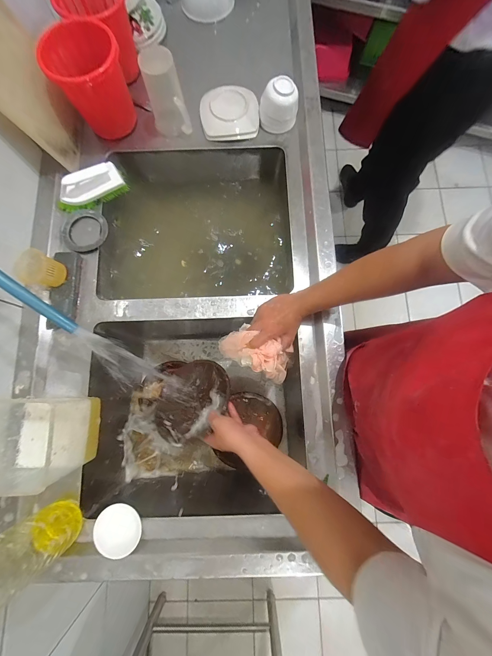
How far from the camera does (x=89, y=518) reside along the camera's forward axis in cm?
50.7

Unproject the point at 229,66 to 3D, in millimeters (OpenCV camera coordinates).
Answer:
(-57, -898, 897)

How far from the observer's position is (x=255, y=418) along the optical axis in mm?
744

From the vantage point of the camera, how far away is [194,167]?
28.13 inches

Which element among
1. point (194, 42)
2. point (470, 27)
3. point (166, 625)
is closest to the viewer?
point (470, 27)

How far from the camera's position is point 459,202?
157.9 centimetres

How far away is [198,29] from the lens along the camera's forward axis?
0.797 m

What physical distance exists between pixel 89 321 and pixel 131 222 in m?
0.298

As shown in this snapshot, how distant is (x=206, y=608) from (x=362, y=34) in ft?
9.818

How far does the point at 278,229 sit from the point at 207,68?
0.685 m

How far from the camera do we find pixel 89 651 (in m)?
0.872

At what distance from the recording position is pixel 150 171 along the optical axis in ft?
2.357

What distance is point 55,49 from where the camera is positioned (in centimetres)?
54.8

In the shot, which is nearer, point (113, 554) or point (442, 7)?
point (113, 554)

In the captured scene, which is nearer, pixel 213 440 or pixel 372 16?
pixel 213 440

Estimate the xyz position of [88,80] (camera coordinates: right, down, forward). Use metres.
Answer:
(-0.328, -0.516, 0.546)

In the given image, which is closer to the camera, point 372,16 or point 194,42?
point 194,42

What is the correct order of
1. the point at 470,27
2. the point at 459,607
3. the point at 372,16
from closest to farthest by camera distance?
the point at 459,607, the point at 470,27, the point at 372,16

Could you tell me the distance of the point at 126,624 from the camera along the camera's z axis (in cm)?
99.1

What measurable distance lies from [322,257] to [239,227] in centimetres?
32.0

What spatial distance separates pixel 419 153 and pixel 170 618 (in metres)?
2.022

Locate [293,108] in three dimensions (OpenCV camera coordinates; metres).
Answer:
(0.114, -0.523, 0.620)

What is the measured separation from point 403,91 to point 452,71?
22.1cm
